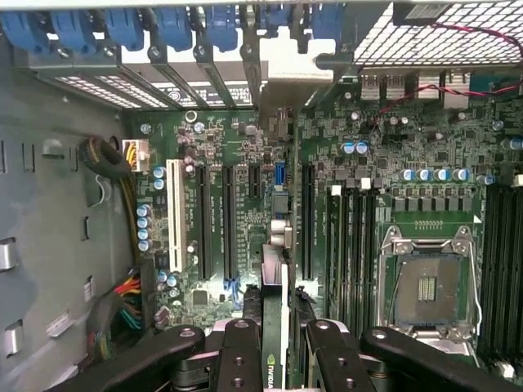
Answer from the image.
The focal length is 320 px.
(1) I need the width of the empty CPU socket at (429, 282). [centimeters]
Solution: 5.4
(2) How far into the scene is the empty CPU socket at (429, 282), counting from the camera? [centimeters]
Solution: 25.4
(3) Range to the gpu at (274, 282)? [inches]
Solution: 5.2
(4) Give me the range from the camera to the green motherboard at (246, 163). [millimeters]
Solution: 251
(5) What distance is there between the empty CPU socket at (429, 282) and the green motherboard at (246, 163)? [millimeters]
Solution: 173
